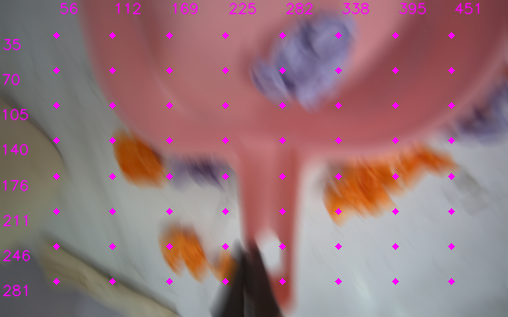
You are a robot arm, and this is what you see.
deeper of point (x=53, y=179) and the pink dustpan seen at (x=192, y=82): point (x=53, y=179)
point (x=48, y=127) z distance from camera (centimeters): 15
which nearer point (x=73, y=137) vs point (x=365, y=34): point (x=365, y=34)
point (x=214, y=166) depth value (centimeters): 12
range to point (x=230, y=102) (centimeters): 10
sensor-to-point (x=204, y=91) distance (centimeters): 10
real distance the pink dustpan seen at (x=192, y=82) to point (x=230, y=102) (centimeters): 2
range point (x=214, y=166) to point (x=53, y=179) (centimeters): 16
